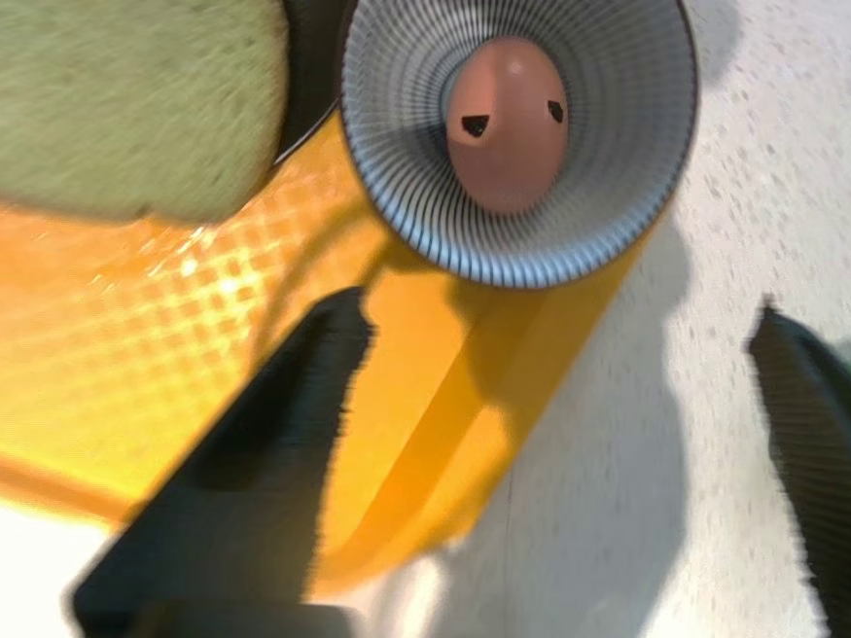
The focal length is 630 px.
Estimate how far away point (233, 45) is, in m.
0.193
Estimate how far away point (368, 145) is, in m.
0.187
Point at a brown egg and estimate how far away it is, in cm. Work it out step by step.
Pixel: (508, 98)
Edges: (507, 38), (507, 213)
Apparent size = 213 - 38 = 175 px
Real size: about 5.7 cm
Depth = focal length * real size / apparent size = 630 * 5.7 / 175 = 20.5 cm
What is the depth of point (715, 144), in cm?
27.1
